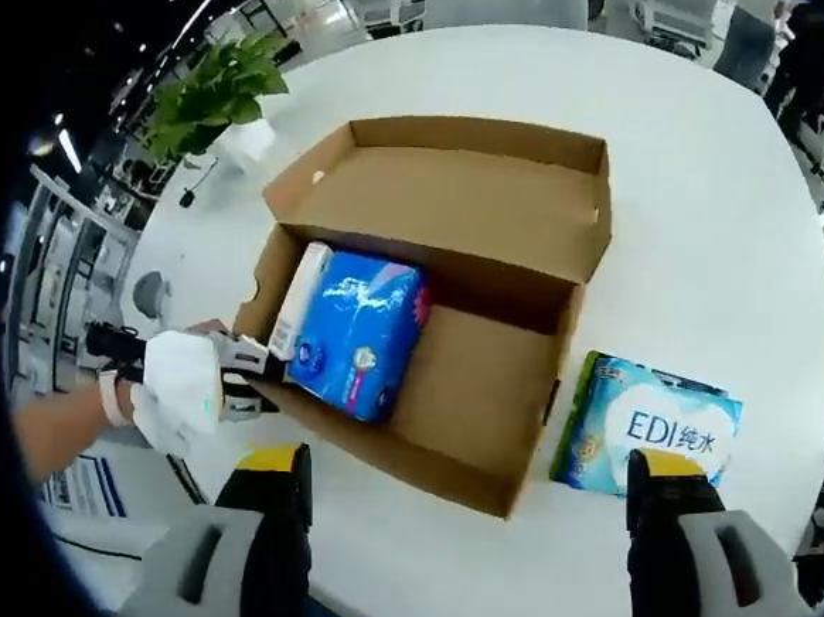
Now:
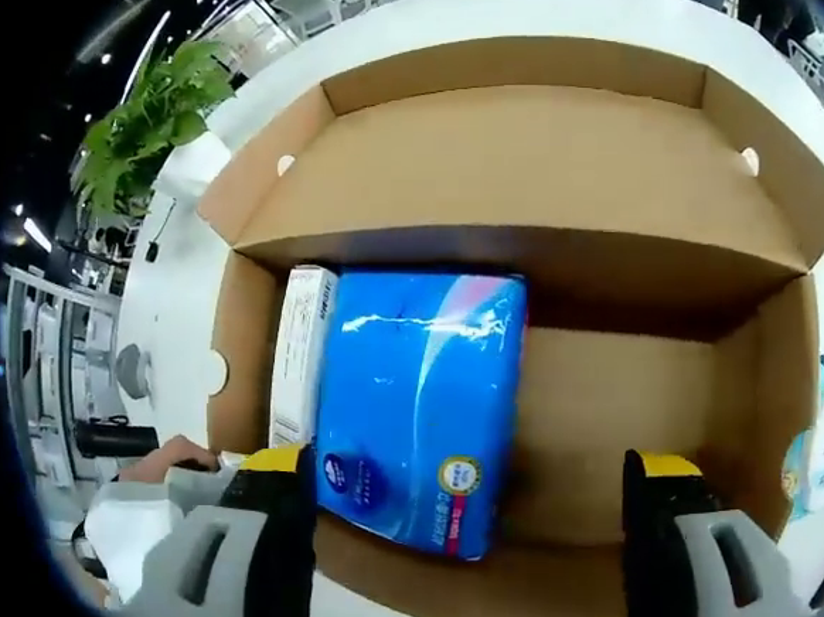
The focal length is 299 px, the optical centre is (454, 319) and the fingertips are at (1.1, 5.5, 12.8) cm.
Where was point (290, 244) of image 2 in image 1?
[313, 228]
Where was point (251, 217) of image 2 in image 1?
[292, 206]
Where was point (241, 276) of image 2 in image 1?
[278, 239]
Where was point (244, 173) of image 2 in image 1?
[291, 180]
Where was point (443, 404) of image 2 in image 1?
[364, 323]
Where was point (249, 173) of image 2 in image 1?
[294, 180]
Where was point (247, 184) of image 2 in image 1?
[293, 185]
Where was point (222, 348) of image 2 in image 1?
[259, 276]
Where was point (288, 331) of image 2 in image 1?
[300, 276]
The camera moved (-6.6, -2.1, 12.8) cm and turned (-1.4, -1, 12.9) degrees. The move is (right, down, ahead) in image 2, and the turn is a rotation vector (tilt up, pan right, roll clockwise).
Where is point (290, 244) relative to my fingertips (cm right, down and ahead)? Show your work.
In image 1: (313, 228)
Lens distortion: too large to triangulate
Depth by eye ≈ 13.4 cm
Right of the camera ≈ -8.4 cm
Down from the camera ≈ -3.9 cm
From the fingertips = (right, down, depth) - fingertips = (-8.4, -3.9, 13.4) - (1.1, 5.5, 12.8) = (-9.5, -9.4, 0.6) cm
Between the fingers? no
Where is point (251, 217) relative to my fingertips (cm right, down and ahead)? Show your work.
In image 1: (292, 206)
Lens distortion: too large to triangulate
Depth by eye ≈ 15.1 cm
Right of the camera ≈ -13.0 cm
Down from the camera ≈ -6.6 cm
From the fingertips = (right, down, depth) - fingertips = (-13.0, -6.6, 15.1) - (1.1, 5.5, 12.8) = (-14.1, -12.1, 2.3) cm
Between the fingers? no
